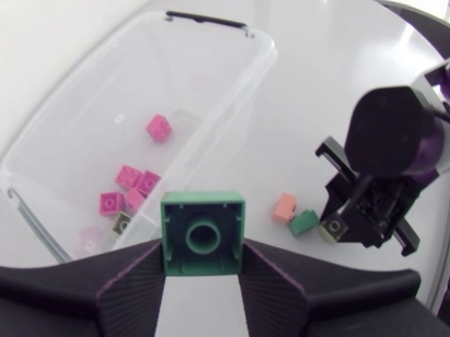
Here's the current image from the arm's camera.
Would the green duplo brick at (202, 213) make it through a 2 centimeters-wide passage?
No
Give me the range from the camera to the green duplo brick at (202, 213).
9.6 centimeters
